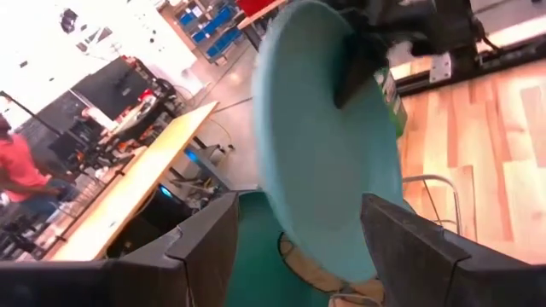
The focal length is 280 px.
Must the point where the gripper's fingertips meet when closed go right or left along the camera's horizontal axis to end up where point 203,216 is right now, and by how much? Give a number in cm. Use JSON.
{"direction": "left", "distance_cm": 3.1}

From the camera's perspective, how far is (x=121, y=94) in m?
2.721

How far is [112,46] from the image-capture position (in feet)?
14.384

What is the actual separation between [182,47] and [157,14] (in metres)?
0.653

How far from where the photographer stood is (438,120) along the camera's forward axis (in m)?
0.642

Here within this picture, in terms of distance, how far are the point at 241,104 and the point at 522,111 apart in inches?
153.54

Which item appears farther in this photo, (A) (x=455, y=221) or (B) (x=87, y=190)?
(B) (x=87, y=190)

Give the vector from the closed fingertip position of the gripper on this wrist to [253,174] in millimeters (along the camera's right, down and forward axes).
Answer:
(-216, 154, 2536)

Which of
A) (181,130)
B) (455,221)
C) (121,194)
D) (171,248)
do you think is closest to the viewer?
(171,248)

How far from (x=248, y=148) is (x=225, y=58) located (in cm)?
321.6

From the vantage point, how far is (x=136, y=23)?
4611 millimetres

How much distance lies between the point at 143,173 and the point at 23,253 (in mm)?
1189

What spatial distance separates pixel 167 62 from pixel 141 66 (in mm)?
2397

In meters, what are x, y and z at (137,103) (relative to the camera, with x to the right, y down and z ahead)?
(-1.417, -0.543, 2.832)

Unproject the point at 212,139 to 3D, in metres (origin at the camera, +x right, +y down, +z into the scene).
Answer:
(-0.866, -0.233, 3.835)

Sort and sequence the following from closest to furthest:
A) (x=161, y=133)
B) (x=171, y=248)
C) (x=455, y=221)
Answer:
1. (x=171, y=248)
2. (x=455, y=221)
3. (x=161, y=133)

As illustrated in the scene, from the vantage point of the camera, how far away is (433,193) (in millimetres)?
527

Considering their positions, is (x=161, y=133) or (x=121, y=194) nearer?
(x=121, y=194)

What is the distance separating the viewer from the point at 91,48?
4201 mm

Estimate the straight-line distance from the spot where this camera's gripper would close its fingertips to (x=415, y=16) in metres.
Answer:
0.239

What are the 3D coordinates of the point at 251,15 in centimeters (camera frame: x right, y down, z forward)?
(-24.5, -142.3, 278.4)

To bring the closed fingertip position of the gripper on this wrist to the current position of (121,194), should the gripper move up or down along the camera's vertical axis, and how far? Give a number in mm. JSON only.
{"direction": "down", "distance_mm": 248}

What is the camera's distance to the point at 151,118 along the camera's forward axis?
2800mm

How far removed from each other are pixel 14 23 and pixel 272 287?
5023mm

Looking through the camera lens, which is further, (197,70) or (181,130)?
(197,70)

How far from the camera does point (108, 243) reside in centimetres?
150.2

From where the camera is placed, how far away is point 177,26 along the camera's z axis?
5.058 metres
